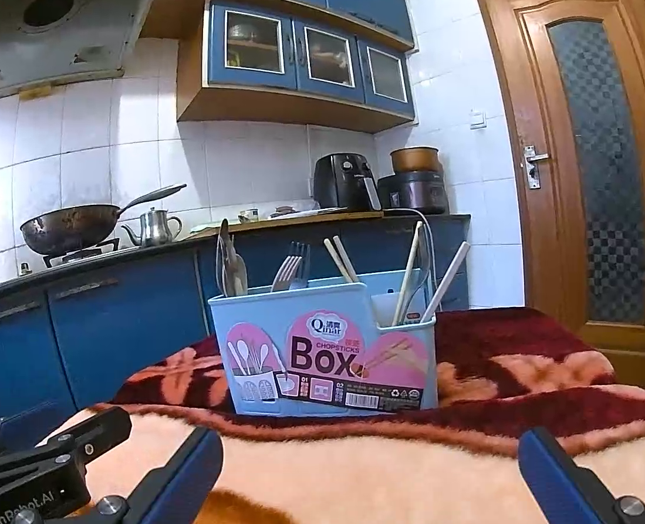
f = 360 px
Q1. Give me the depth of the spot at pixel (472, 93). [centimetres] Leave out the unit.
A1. 147.3

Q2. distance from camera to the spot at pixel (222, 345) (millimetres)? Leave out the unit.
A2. 307

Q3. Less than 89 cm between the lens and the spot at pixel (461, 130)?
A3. no

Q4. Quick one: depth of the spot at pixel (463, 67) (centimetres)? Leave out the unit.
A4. 147.9

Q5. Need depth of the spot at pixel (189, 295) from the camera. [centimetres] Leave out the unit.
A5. 83.3

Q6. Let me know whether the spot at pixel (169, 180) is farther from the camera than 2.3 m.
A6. no

